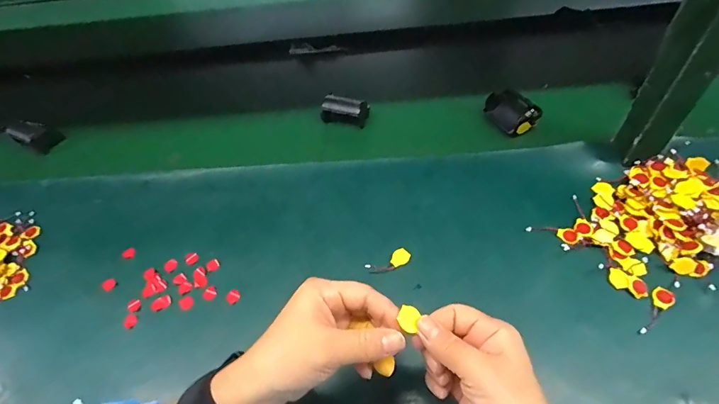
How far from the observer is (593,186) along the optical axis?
503mm

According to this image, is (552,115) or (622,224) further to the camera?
(552,115)

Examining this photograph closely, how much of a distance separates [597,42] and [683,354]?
0.545 meters

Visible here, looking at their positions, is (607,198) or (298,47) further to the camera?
(298,47)

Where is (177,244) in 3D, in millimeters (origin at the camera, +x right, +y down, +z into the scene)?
(-245, 57, 533)

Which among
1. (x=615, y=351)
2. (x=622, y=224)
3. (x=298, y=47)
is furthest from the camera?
(x=298, y=47)

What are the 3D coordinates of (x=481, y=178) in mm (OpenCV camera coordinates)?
(164, -32, 531)

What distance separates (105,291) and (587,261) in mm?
592

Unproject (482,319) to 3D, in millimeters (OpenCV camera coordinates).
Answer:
(94, 90, 303)

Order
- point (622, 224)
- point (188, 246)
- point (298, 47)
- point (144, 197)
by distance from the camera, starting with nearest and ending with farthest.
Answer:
point (622, 224) < point (188, 246) < point (144, 197) < point (298, 47)

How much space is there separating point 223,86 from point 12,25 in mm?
751

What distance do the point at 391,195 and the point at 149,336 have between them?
1.118ft

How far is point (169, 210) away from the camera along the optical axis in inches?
22.32

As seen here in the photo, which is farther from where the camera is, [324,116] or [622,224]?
[324,116]

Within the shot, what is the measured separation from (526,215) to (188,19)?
0.908 m

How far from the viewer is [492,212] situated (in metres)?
0.502

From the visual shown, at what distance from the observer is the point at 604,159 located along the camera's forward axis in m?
0.523

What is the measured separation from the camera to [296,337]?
0.943ft

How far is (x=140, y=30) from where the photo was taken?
986mm

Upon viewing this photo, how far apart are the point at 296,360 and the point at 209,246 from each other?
29.8 cm

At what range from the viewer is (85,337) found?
0.478 m

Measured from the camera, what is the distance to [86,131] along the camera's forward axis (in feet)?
2.387

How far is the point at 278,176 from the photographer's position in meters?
0.580
